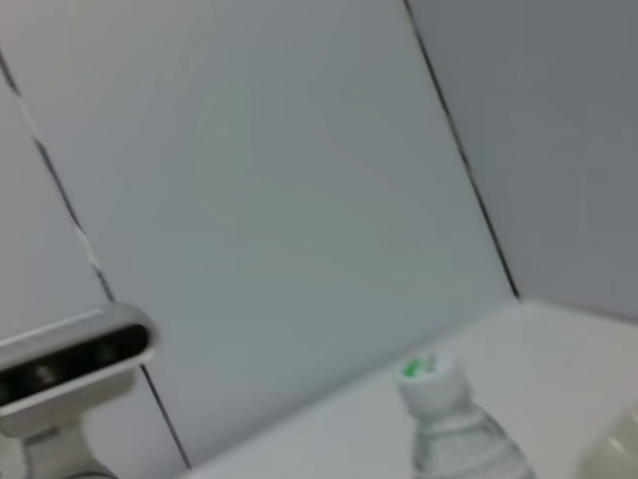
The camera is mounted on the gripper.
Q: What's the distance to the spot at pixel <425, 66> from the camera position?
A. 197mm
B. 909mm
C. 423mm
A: B. 909mm
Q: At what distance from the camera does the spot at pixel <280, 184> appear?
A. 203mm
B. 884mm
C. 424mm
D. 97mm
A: B. 884mm
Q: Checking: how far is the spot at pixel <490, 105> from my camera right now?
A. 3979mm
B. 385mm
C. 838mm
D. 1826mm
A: C. 838mm
